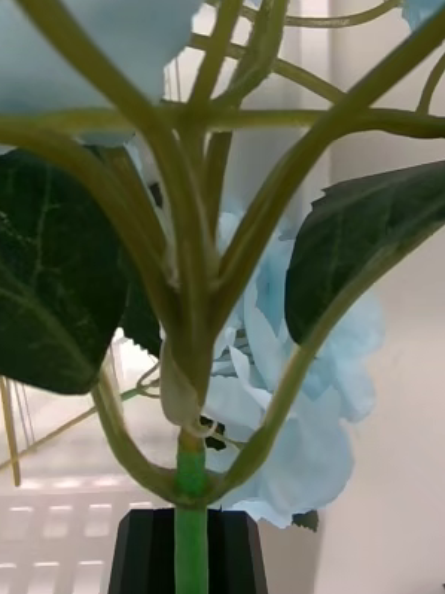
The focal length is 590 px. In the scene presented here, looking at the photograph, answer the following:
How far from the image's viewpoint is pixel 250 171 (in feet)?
0.976

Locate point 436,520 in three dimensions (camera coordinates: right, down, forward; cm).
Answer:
(14.5, 15.1, 42.1)

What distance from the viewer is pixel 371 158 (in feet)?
1.015

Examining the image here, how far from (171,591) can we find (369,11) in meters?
0.271

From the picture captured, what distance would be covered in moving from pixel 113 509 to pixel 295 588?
12.2 centimetres

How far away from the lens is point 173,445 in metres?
0.385

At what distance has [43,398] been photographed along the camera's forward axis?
1.202 ft

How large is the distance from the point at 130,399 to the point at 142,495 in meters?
0.067

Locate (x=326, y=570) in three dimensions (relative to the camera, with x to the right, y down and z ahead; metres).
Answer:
(0.073, 0.194, 0.439)

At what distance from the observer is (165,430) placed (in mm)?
380

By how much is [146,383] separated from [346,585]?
22.1cm

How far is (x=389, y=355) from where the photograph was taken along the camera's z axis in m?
0.363

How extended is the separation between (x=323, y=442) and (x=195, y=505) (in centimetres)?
16.2

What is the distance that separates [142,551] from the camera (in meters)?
0.096

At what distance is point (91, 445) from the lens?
0.383m

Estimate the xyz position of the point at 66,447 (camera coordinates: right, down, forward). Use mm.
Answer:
(-101, 97, 383)

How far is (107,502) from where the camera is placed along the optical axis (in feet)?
1.268
